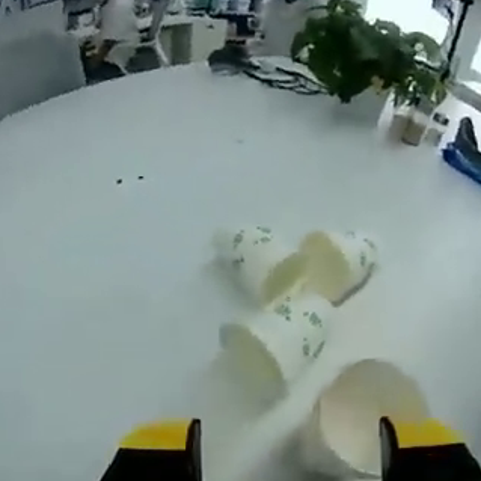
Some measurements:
- In 'from the camera, the leafy plant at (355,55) is on the ___ of the white paper cup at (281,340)', which option is incorrect, right or left?
= left
- In a copy of this image mirrored top-to-bottom, is the leafy plant to the left or right of the white paper cup?
= right
